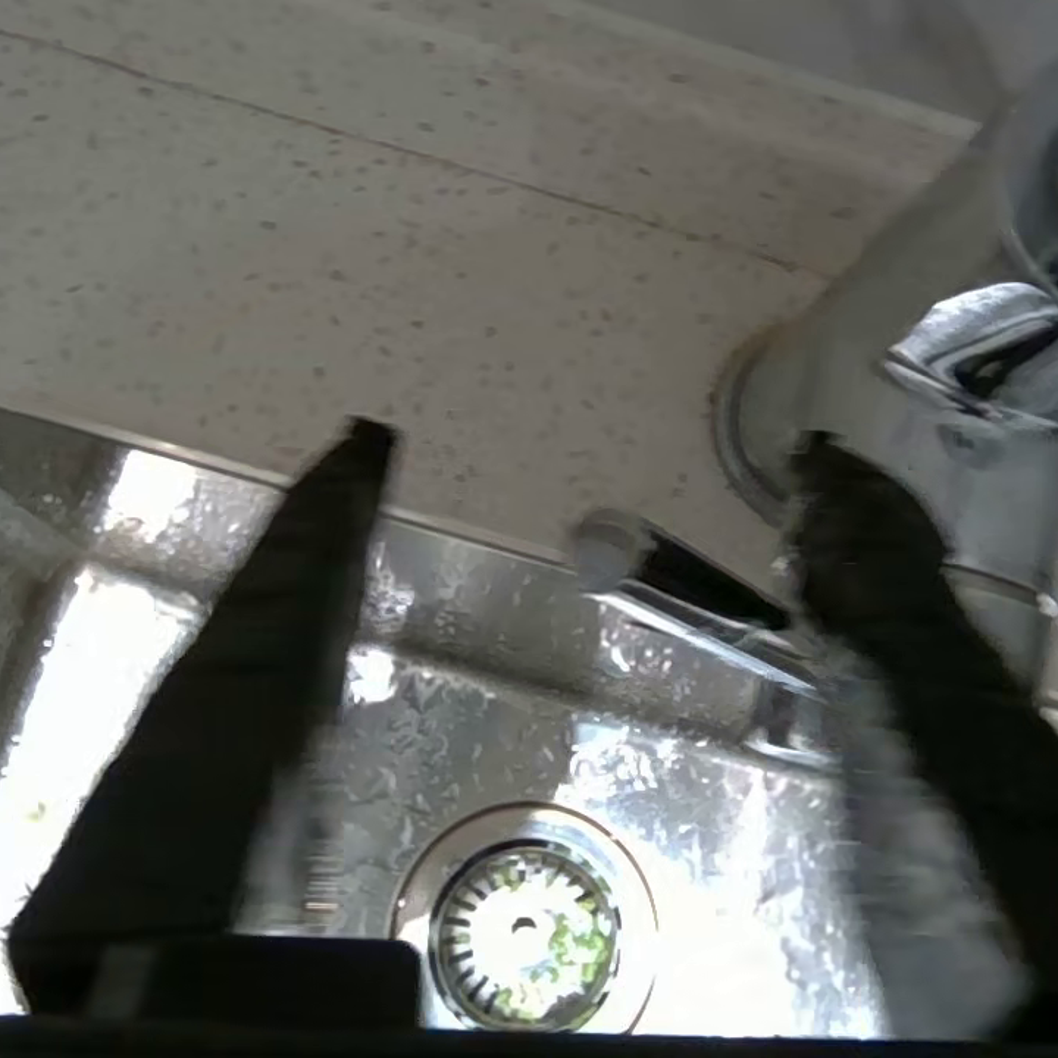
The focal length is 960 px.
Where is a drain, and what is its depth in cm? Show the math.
Location: (526, 905)
Edges: (396, 918), (654, 918)
Apparent span = 654 − 396 = 258 px
Physical span ≈ 11.7 cm
Depth = focal length × physical span ÷ apparent span = 960 × 11.7 ÷ 258 = 43.5 cm
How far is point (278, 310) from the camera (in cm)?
25.2
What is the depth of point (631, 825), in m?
0.44
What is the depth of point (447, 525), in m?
0.24
